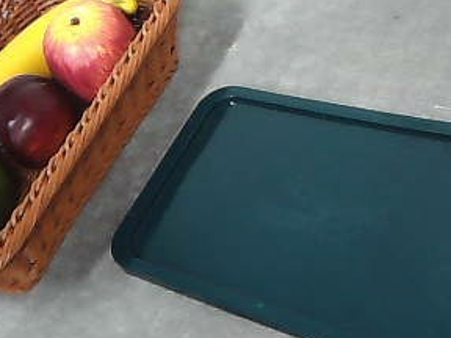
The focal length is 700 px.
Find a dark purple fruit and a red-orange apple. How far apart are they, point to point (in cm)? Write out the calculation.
Dark purple fruit: pixel (28, 118), depth ≈ 49.4 cm
Red-orange apple: pixel (88, 46), depth ≈ 49.7 cm
Gap across the image ≈ 6.6 cm
Depth gap = 49.7 - 49.4 = 0.3 cm
Total distance = √(gap across the image² + depth gap²) = √(6.6² + 0.3²) = 6.6 cm
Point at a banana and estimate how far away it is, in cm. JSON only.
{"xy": [3, 72], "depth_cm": 54.1}
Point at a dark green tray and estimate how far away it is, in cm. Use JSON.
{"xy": [348, 232], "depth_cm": 42.8}
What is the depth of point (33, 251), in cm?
47.4
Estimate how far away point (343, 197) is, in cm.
44.2
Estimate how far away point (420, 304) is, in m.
0.39
